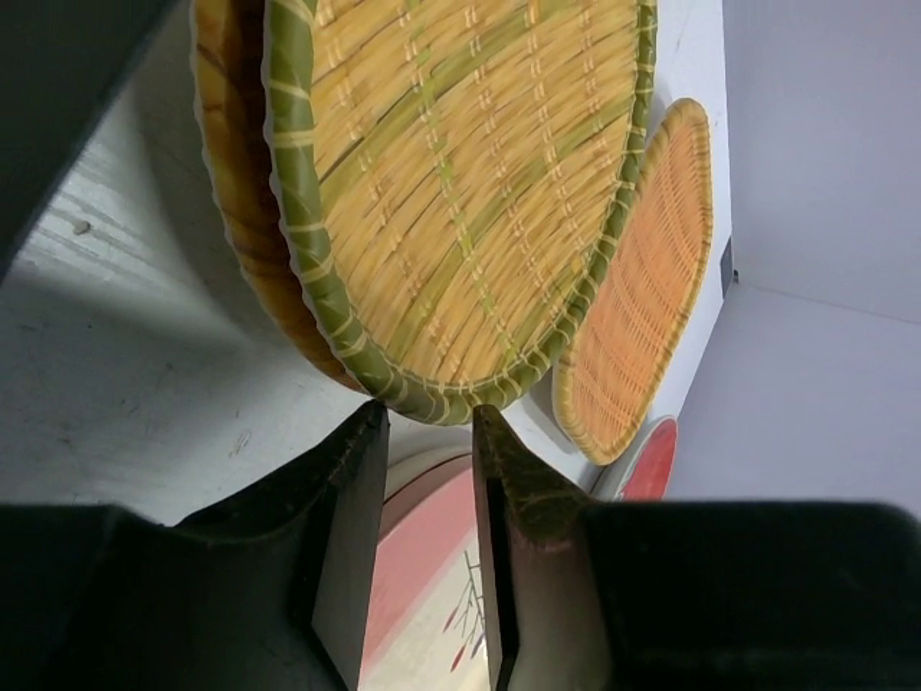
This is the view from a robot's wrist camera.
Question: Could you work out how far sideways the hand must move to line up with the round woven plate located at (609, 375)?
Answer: 109 millimetres right

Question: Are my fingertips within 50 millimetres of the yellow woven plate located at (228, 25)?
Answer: nope

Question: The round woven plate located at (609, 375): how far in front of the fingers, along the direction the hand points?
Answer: 142 millimetres

